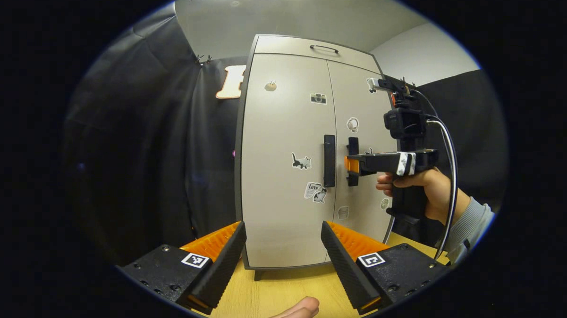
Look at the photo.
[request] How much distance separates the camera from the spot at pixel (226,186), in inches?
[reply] ~29.2 inches
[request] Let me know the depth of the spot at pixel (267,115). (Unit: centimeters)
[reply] ~36.1 centimeters
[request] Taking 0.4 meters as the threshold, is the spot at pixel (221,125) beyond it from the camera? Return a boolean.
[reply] true
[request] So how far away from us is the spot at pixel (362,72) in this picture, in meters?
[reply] ~0.397 meters
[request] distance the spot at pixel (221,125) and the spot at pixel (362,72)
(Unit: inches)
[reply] ~28.2 inches
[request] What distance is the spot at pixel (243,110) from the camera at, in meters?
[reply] ~0.352 meters
